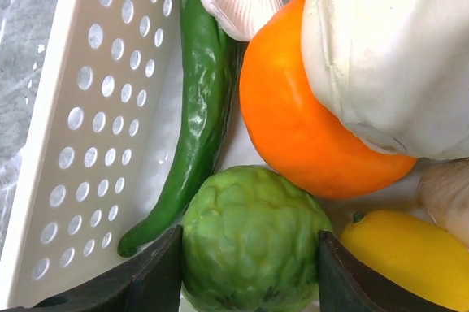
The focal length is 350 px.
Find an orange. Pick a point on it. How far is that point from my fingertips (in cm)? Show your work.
Where the fingertips would meet: at (252, 237), depth ≈ 14.9 cm
Orange: at (306, 122), depth ≈ 12.8 cm
Ahead = object depth − fingertip depth = 12.8 − 14.9 = -2.1 cm
Right of the fingertips ≈ 2.0 cm
Down from the fingertips ≈ -4.4 cm
Distance = √(ahead² + right² + down²) = √((-2.1)² + 2.0² + (-4.4)²) = 5.3 cm
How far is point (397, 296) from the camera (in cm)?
7.8
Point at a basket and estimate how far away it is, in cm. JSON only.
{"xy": [78, 146], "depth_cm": 13.2}
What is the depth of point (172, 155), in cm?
18.9
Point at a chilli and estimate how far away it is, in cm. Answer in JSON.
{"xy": [196, 106], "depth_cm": 16.1}
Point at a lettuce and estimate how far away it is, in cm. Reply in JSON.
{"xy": [436, 73], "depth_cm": 7.2}
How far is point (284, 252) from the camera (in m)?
0.126
